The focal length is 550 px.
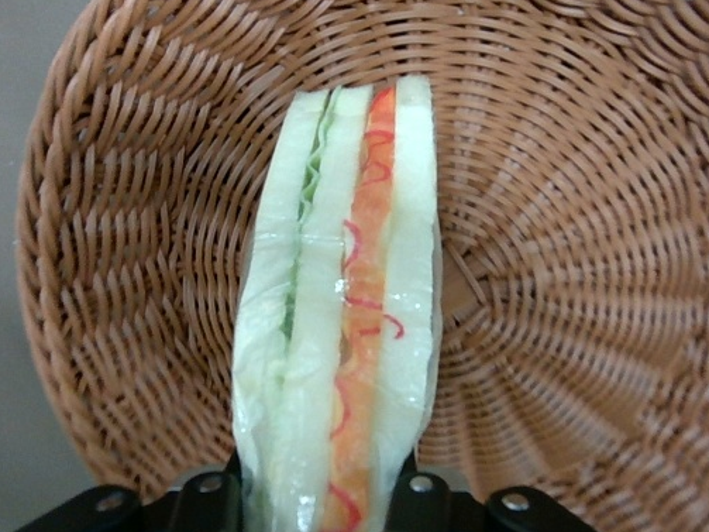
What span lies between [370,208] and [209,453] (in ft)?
0.477

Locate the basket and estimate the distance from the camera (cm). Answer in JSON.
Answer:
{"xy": [595, 202], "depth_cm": 20.2}

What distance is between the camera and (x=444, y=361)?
0.740 ft

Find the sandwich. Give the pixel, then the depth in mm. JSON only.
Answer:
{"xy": [343, 342], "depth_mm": 134}

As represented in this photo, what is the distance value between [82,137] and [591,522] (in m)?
0.244

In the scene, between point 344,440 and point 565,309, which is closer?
point 344,440

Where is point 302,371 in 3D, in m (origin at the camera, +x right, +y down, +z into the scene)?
(-0.012, 0.025, 0.131)

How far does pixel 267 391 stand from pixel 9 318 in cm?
19.1

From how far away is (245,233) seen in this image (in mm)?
221

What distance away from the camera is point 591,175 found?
20.0 centimetres

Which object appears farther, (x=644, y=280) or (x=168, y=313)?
(x=168, y=313)

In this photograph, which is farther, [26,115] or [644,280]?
[26,115]

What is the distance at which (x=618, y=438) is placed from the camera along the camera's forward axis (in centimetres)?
22.7

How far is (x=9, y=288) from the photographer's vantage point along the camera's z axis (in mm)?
256

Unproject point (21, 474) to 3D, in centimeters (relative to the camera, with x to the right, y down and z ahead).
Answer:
(-17.0, 10.7, 28.4)

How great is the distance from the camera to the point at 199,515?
0.352ft

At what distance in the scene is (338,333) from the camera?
135 mm

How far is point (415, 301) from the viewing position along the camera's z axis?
0.138m

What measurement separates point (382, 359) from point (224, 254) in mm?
114
